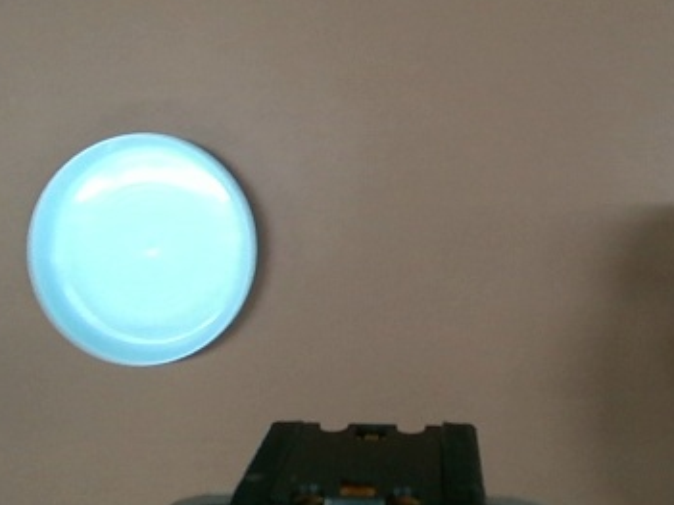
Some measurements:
> Is the blue plate at <141, 250> wider than what fits between fingers that open to 8.3 cm?
yes
> If the camera stays put, does the blue plate at <141, 250> need to go right or left to end up horizontally centred?
right
